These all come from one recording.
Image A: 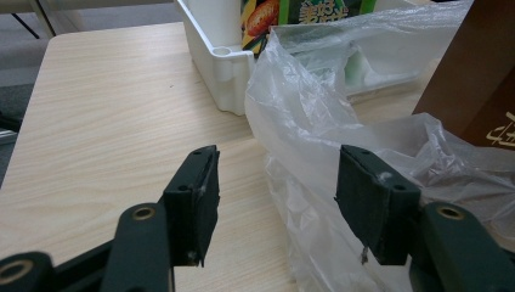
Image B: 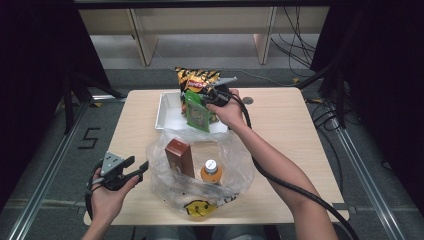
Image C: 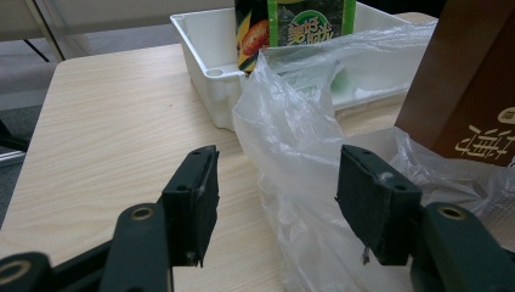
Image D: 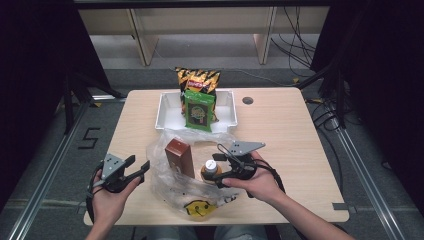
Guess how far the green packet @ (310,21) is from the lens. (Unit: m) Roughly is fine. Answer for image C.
Close to 0.32 m.

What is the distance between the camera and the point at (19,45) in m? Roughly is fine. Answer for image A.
Depth: 1.60 m.

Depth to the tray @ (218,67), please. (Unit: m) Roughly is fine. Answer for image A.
Around 0.23 m.

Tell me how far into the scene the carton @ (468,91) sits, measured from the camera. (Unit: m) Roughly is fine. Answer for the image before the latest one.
The carton @ (468,91) sits about 0.11 m away.

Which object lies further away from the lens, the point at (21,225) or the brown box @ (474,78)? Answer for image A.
I'd go with the point at (21,225).

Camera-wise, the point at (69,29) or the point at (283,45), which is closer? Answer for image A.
Going with the point at (283,45).

